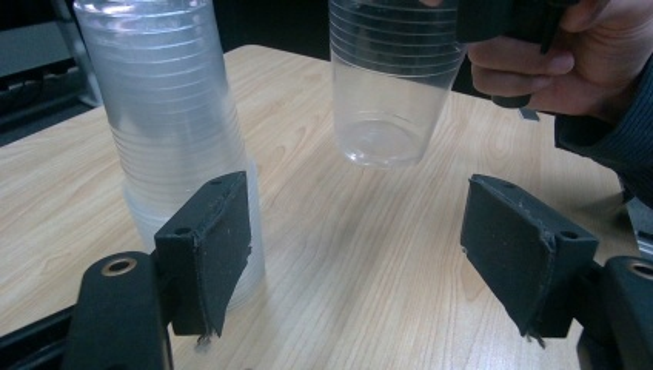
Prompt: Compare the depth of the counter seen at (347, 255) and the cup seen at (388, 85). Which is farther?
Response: the counter

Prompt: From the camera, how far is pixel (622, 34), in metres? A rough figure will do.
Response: 0.18 metres

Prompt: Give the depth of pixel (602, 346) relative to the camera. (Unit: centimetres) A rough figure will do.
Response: 6 centimetres

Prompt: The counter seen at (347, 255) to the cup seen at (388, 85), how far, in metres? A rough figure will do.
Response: 0.16 metres

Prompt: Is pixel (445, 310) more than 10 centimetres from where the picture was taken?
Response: yes

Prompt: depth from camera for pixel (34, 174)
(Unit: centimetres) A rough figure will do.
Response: 32 centimetres

